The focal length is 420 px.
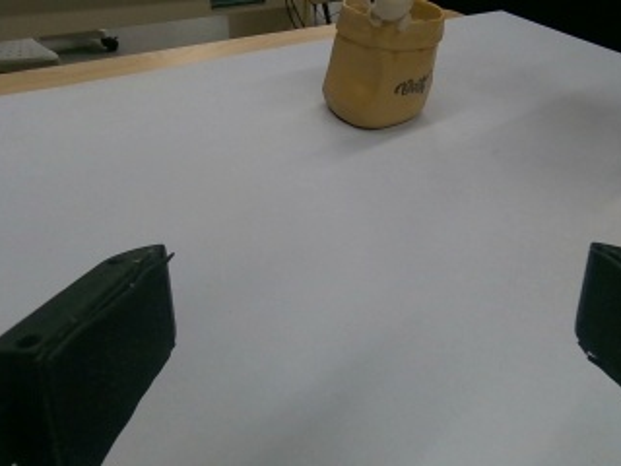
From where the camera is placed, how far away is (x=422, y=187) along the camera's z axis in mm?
271

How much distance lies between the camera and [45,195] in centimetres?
24.3

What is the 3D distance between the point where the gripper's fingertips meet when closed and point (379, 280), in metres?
0.100

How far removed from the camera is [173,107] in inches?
12.92

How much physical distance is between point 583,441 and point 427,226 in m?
0.126

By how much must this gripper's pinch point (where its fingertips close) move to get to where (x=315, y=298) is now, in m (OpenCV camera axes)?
(-0.013, 0.023, 0.086)

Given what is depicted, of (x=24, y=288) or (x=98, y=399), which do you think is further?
(x=24, y=288)

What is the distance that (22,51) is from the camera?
159.3cm

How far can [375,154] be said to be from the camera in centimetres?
29.7

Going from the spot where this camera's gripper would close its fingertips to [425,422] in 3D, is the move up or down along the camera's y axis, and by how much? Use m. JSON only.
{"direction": "down", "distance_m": 0.064}

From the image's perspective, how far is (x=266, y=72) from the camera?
1.272 ft

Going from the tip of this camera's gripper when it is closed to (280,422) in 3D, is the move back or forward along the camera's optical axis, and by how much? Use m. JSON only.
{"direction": "forward", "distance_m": 0.042}

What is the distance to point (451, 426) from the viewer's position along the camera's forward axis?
0.156m

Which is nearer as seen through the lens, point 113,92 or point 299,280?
point 299,280

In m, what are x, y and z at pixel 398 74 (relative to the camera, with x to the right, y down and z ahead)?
(0.062, -0.111, 0.292)

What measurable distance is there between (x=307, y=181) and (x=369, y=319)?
10.8 cm

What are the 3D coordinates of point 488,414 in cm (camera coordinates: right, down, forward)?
(6.9, 7.1, 16.0)

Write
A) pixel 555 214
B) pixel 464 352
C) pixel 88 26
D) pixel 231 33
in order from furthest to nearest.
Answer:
pixel 231 33, pixel 88 26, pixel 555 214, pixel 464 352

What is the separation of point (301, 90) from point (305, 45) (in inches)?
4.57

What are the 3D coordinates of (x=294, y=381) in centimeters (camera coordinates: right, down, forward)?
(-0.6, 5.9, 16.7)

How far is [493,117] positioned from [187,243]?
10.92 inches

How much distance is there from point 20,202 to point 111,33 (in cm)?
200.8

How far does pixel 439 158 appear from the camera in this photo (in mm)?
298

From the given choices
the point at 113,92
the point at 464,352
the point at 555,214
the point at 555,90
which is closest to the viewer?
the point at 464,352

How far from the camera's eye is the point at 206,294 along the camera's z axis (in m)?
0.197

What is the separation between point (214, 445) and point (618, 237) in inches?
9.85

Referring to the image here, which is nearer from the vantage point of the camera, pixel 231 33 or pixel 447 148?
pixel 447 148
